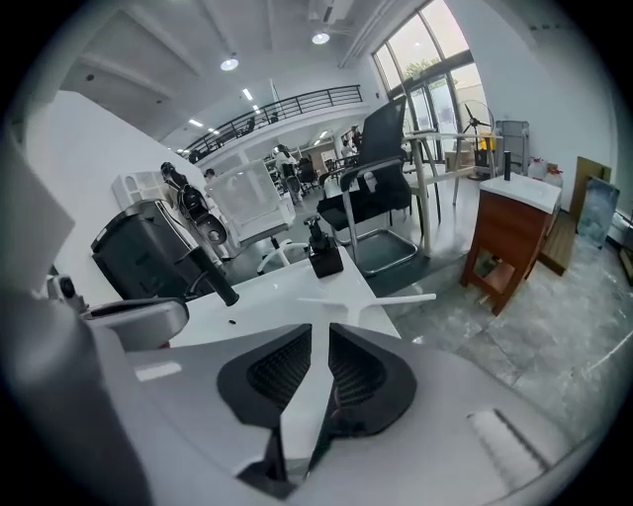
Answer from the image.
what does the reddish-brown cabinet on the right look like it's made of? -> Its body looks like wood.
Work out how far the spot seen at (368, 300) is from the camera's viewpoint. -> ~239 mm
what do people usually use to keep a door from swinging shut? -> A doorstop
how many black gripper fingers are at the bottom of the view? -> There are two black gripper fingers.
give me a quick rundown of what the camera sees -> A fisheye view past two black gripper fingers shows a bright, high-ceilinged workspace with a white table, a black chair, a brown cabinet with a white top, tall windows and a railed upper level.
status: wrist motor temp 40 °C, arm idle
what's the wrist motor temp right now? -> 40 °C
